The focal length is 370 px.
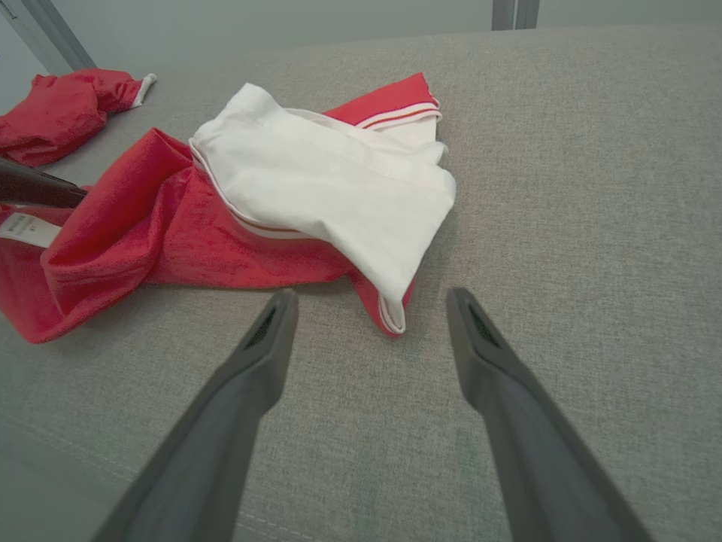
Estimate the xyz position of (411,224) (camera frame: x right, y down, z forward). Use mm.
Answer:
(26, -24, 190)

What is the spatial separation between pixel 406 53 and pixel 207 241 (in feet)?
0.96

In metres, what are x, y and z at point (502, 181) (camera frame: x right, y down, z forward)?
(0.092, -0.058, 0.241)

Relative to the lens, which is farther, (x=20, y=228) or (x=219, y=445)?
(x=20, y=228)

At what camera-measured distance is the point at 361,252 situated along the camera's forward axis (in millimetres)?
175

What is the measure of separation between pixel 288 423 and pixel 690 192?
26.4 cm

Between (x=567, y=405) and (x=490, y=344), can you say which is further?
(x=567, y=405)

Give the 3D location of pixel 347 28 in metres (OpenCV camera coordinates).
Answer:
(-0.027, -0.470, 0.706)

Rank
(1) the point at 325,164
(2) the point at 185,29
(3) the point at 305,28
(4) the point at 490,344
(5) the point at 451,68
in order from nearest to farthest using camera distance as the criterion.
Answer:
(4) the point at 490,344, (1) the point at 325,164, (5) the point at 451,68, (3) the point at 305,28, (2) the point at 185,29

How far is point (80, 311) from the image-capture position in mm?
222

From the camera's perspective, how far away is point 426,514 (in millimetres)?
168

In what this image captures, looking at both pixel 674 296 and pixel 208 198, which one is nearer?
pixel 674 296

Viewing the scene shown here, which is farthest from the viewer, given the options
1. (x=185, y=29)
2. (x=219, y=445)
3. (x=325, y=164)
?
(x=185, y=29)

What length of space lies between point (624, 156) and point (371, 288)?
0.614 feet

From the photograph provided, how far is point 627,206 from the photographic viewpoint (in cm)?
21.3

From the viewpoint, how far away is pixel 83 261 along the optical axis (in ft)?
0.69

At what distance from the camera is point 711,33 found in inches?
12.27

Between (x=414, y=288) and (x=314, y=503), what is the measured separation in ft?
0.40

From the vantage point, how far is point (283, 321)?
3.68 inches

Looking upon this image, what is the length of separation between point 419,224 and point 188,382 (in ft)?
0.54

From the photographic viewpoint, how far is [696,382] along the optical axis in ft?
0.53

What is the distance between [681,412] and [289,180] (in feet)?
0.70

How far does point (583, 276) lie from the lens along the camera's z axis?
19.6 centimetres
